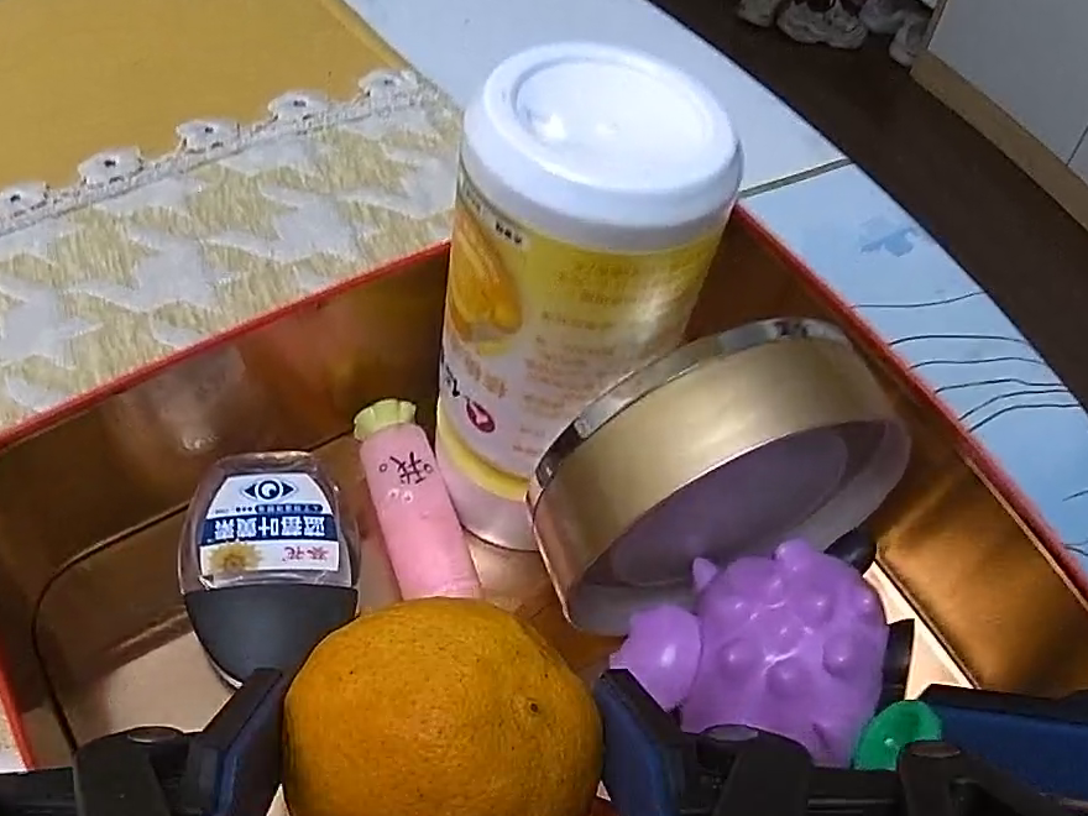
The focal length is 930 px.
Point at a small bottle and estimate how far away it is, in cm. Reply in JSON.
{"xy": [425, 544], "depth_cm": 19.7}
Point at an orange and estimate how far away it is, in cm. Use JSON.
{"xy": [439, 735], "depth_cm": 12.4}
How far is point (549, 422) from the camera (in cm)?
17.1
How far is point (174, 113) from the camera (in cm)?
31.1
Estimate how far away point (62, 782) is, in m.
0.096
